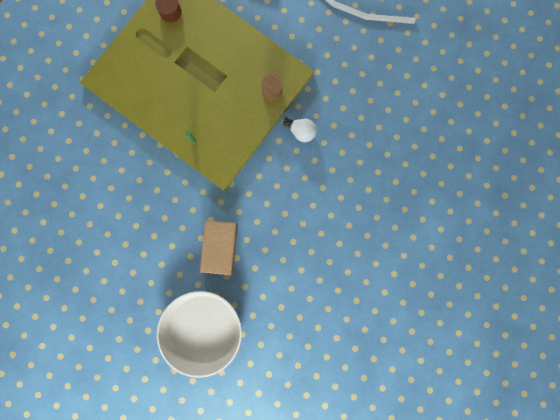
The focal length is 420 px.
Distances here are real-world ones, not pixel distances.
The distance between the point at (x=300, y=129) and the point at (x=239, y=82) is 9.0 centimetres.
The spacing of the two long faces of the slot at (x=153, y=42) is 1.4 centimetres.
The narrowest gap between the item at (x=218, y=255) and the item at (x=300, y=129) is 11.5 centimetres.
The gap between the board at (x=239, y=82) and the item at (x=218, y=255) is 3.5 centimetres.
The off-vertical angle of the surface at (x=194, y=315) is 90 deg.
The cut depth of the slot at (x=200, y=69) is 0.7 centimetres.
